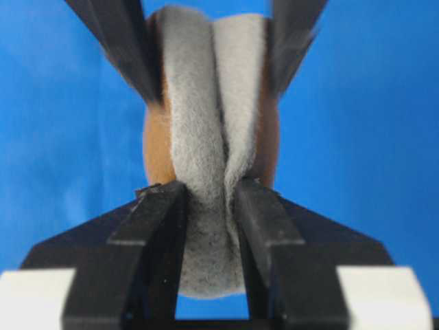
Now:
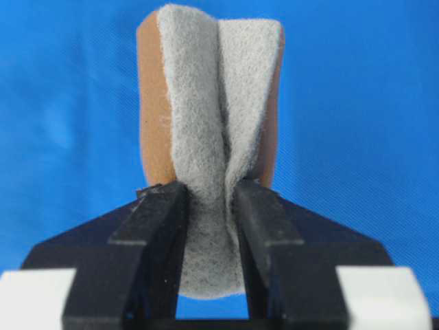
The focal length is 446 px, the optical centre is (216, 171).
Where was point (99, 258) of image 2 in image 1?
on the gripper
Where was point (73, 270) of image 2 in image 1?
on the gripper
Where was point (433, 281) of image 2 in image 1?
out of view
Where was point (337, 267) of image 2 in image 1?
on the gripper
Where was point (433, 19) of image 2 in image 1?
[413, 86]
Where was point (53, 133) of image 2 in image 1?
[63, 198]
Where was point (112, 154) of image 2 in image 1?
hidden
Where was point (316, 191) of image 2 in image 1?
hidden
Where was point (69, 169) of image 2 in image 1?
hidden
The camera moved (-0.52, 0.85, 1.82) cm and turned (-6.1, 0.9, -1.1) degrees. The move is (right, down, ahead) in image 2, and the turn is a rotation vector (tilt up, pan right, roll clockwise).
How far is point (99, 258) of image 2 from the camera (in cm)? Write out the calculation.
Match in image 1: it moves with the camera, so can't triangulate
Estimated depth ~ 7.7 cm
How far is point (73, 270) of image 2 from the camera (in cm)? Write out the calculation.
Match in image 1: it moves with the camera, so can't triangulate
Estimated depth ~ 7.3 cm
